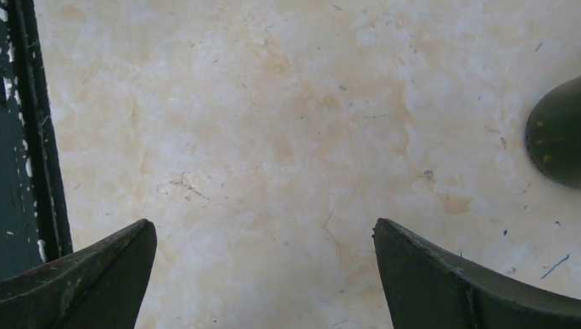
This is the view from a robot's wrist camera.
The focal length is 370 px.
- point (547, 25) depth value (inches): 10.6
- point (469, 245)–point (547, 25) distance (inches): 6.5
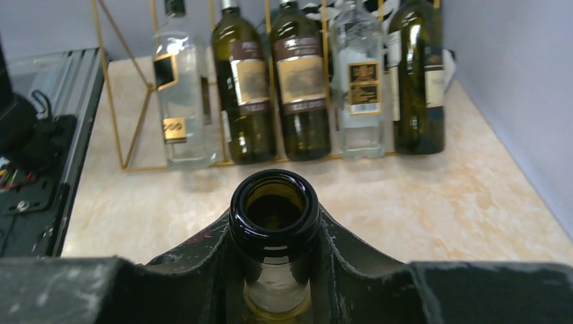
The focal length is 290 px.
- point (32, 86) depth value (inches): 24.0
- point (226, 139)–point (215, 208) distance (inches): 4.2
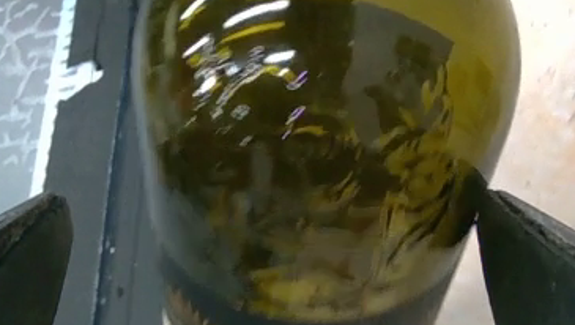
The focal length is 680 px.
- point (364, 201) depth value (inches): 4.5
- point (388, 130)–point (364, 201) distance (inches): 0.5
